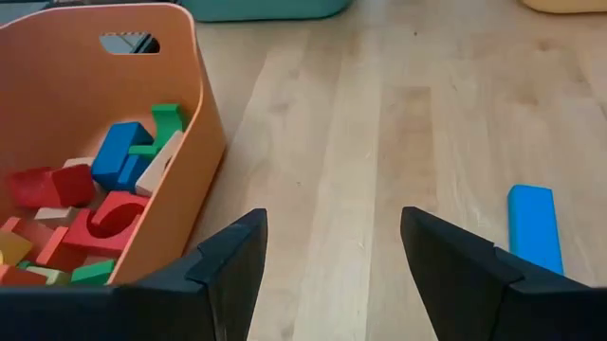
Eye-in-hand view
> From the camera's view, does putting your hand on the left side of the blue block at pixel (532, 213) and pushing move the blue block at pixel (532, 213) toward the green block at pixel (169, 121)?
no
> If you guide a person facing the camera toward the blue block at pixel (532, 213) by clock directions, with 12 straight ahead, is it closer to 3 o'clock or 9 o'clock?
9 o'clock
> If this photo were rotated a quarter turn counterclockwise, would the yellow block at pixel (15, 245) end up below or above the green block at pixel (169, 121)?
below
